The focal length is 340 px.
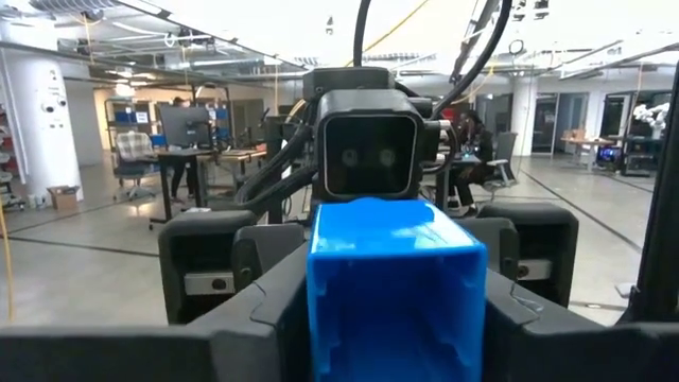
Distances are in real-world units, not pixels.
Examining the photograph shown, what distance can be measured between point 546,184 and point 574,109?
1399 mm

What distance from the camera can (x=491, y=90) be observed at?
5.50 metres

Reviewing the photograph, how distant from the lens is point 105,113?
17.258 ft

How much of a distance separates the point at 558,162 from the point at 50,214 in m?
7.89

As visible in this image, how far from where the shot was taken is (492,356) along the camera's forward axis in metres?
0.07

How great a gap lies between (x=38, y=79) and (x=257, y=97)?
284.3 cm

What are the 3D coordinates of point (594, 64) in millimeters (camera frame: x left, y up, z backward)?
(-3977, 2052, -5361)

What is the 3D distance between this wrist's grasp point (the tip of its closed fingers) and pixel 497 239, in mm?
63

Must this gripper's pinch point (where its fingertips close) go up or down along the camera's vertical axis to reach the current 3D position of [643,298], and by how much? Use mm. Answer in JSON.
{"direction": "down", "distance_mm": 127}

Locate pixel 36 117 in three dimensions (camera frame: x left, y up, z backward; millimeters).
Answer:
(4131, 1038, -4585)

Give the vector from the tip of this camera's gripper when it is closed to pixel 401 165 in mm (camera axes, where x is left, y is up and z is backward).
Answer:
(-19, 33, -60)

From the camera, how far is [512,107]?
5.52 m

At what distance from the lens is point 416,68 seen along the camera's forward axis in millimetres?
4872

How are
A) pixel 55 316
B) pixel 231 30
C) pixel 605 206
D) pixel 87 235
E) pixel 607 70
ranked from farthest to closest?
pixel 607 70
pixel 605 206
pixel 87 235
pixel 231 30
pixel 55 316

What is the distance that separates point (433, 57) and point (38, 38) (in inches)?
204.17

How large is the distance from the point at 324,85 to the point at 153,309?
2.86 metres

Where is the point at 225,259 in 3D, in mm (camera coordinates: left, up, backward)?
(53, -30, -156)

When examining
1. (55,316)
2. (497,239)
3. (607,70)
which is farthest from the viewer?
(607,70)

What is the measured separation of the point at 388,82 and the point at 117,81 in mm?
6244

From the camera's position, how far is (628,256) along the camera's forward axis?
3.25 meters

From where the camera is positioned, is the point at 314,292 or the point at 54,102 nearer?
the point at 314,292

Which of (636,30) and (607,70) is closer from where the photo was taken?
(636,30)

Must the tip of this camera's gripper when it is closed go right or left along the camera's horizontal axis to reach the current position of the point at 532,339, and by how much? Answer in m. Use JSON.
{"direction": "right", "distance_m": 0.021}

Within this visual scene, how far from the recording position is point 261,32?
398.8 centimetres

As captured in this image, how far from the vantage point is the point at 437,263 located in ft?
0.26

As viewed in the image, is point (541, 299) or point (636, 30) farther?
point (636, 30)

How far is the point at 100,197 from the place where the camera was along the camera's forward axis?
5.31m
